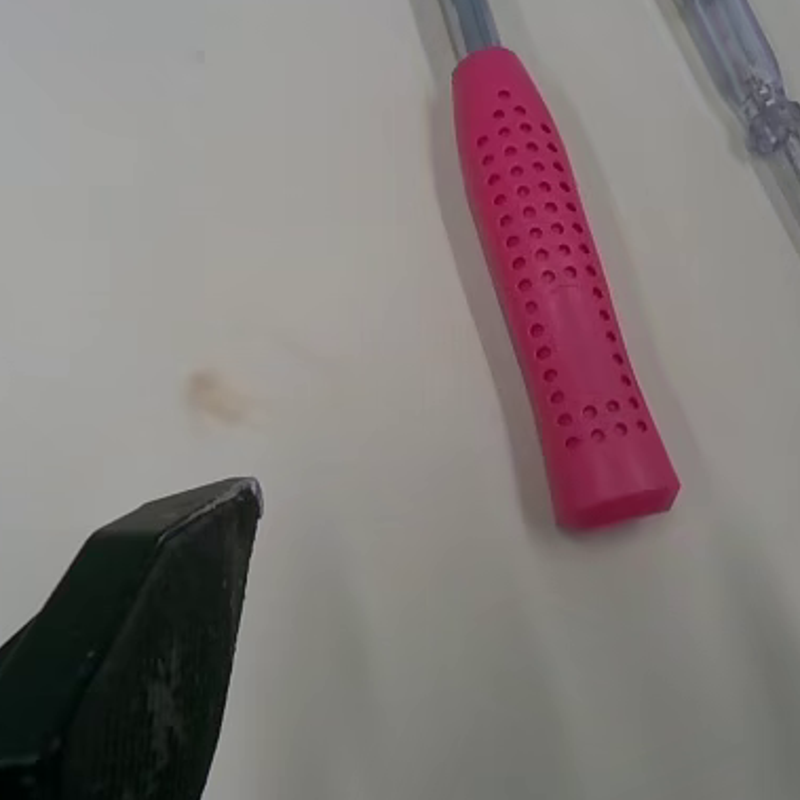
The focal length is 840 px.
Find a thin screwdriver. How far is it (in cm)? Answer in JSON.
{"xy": [608, 465], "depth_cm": 15.4}
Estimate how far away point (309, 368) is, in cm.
16.2
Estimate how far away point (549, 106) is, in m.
0.187
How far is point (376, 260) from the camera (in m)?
0.171
